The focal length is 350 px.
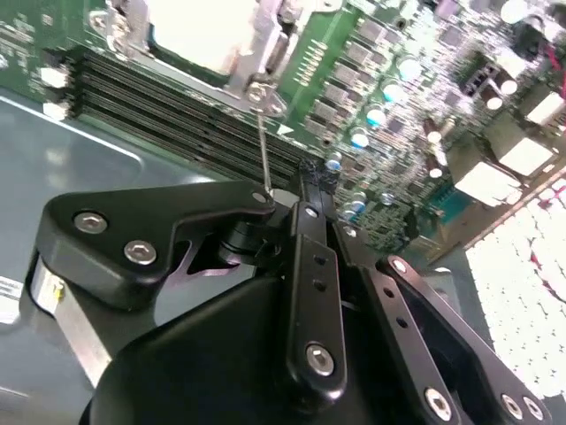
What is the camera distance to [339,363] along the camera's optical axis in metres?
0.063

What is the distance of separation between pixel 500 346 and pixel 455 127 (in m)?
0.103

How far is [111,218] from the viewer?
0.075 m

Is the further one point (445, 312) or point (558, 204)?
point (558, 204)

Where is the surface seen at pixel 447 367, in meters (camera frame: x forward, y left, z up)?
(0.093, -0.044, -0.042)

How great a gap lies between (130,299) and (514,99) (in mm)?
178

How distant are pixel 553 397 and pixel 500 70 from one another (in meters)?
0.127

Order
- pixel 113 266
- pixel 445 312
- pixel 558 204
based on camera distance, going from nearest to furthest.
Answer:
1. pixel 113 266
2. pixel 445 312
3. pixel 558 204

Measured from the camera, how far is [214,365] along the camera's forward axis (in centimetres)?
6.1

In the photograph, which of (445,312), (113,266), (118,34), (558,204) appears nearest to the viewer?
(113,266)

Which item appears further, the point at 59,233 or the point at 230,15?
the point at 230,15

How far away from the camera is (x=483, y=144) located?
0.168 metres

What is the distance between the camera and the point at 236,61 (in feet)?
0.533

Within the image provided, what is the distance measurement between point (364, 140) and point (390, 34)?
0.049m

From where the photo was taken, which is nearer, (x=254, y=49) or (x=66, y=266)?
(x=66, y=266)

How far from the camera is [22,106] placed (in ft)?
0.648

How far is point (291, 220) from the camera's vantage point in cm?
11.2

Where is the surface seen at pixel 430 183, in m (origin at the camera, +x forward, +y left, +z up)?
(0.199, -0.085, 0.015)

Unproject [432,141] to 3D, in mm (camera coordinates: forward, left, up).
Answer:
(171, -73, 34)

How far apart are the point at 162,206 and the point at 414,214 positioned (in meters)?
0.162

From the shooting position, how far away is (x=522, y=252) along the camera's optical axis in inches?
5.84

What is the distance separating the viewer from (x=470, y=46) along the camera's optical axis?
15.0cm

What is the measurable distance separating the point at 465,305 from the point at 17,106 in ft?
0.856
